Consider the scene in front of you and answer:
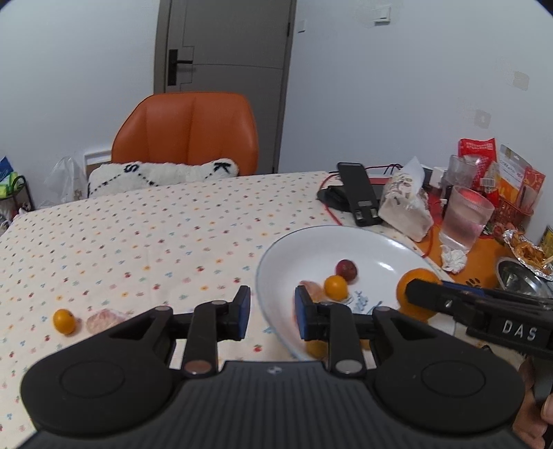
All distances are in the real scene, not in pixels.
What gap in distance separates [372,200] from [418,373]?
1.317ft

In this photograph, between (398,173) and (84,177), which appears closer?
(398,173)

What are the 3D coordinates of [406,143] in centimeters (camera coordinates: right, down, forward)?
(50.9, -33.7, 85.6)

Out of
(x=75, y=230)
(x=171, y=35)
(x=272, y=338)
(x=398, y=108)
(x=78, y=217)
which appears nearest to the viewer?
(x=272, y=338)

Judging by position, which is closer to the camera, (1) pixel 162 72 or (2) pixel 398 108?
(2) pixel 398 108

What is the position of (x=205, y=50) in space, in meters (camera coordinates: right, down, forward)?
(-0.422, -1.096, 1.240)

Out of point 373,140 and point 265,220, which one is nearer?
point 265,220

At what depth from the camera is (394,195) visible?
0.36 m

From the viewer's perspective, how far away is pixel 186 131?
2.388 feet

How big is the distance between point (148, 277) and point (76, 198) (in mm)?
1369

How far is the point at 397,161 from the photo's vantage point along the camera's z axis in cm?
91.8

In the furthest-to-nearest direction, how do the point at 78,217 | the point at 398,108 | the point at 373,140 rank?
the point at 373,140, the point at 398,108, the point at 78,217

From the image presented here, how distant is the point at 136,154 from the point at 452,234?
83.5cm

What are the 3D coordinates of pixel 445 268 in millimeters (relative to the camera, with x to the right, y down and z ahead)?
(247, 53, 311)

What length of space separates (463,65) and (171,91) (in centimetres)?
149.4

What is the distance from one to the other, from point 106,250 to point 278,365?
315mm

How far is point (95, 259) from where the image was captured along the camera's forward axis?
0.879ft

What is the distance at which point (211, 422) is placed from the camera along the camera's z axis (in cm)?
4.0

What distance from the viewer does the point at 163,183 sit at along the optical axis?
655 millimetres

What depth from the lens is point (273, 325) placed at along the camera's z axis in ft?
0.60

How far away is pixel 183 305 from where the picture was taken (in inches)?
9.24

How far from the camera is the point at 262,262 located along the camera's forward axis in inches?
9.54

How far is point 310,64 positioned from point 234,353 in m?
1.55
